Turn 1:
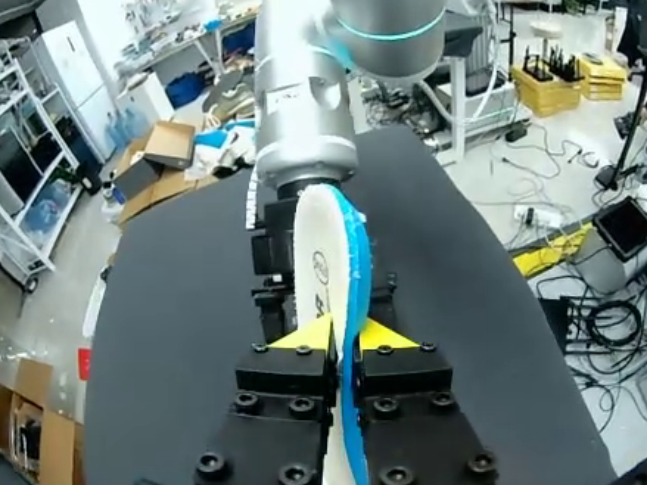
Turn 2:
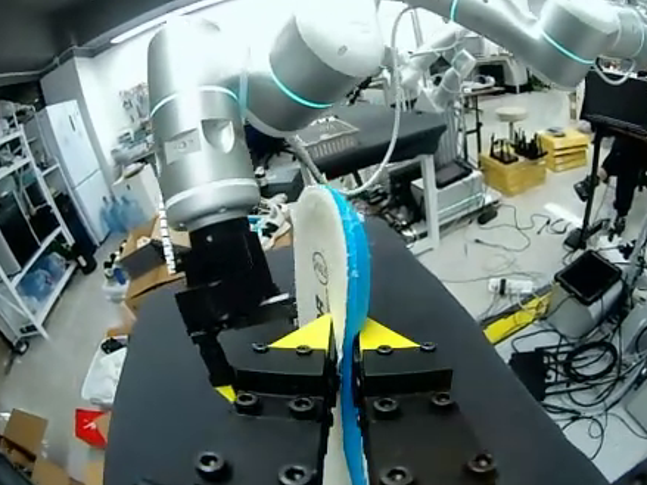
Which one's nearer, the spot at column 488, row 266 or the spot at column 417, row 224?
the spot at column 488, row 266
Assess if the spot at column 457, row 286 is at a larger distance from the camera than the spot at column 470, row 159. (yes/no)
no
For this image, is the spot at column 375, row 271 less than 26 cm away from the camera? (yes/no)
no
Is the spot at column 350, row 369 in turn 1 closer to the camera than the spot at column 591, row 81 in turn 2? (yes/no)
yes
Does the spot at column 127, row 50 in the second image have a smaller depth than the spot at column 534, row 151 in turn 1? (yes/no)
no
